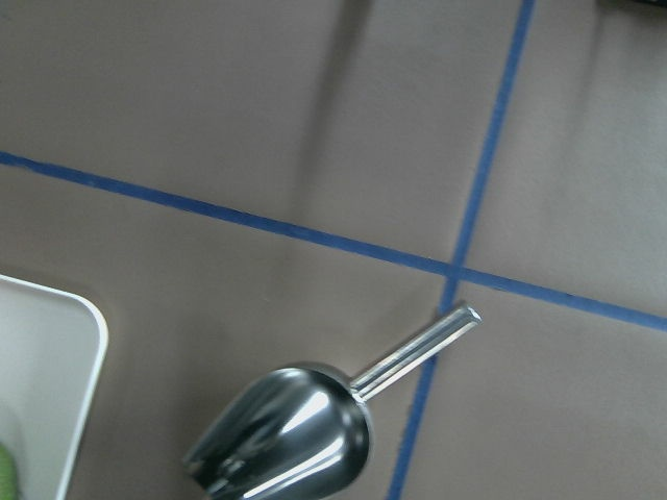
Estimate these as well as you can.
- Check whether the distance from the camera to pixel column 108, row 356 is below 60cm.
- Yes.
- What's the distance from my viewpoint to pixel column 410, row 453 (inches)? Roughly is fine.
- Estimated at 15in.
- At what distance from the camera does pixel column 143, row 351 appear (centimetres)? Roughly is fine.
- 37cm, roughly.
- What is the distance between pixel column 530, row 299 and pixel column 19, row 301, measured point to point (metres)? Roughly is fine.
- Roughly 0.39m.
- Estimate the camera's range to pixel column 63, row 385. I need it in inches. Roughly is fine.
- The camera is 15in from pixel column 63, row 385.
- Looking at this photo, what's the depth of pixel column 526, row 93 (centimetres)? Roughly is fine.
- About 37cm from the camera.
